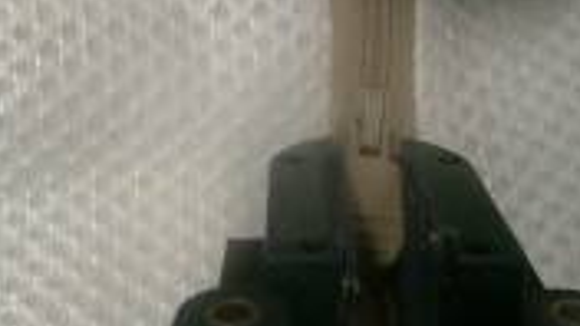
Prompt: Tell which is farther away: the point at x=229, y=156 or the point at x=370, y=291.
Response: The point at x=229, y=156

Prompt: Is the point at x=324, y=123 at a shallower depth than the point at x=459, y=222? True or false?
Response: False

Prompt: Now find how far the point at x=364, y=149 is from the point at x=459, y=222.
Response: Around 2.5 cm

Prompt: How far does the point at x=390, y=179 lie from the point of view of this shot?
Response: Around 9.5 cm

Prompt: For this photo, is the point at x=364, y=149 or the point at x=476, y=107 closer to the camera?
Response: The point at x=364, y=149

